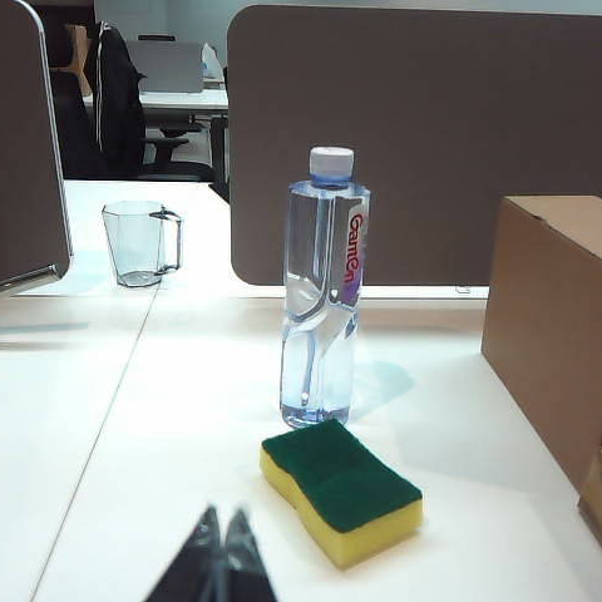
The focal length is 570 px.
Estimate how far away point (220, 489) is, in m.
0.420
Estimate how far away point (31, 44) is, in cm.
60.9
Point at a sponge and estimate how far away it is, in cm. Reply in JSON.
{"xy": [356, 507], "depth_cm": 36.6}
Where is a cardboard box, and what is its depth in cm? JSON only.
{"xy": [576, 331], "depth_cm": 42.3}
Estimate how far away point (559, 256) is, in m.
0.447
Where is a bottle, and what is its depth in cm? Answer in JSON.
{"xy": [327, 206], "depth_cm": 40.7}
